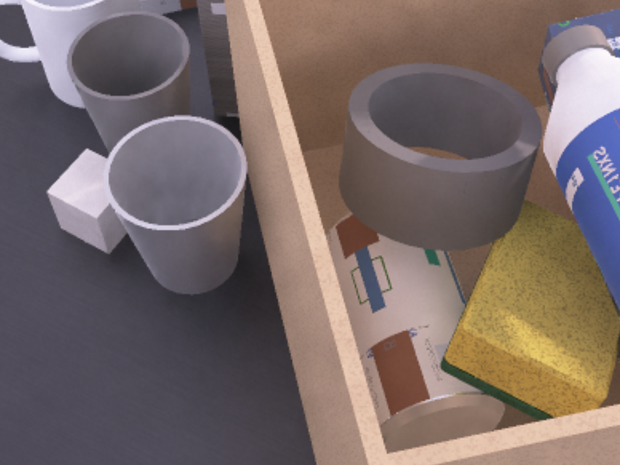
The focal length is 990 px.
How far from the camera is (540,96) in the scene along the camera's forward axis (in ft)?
2.103

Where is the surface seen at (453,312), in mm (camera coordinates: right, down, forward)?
(71, 39, 496)

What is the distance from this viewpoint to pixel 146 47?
598 millimetres

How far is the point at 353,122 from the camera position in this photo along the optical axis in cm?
47.6

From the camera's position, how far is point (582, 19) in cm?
48.2

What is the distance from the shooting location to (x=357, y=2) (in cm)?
53.7

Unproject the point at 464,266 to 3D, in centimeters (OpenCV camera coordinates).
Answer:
(9.0, 1.9, 58.2)

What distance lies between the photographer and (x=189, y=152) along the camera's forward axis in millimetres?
563

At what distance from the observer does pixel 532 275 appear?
1.580 ft

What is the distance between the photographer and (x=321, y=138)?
62.6 centimetres

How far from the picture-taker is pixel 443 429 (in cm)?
48.5
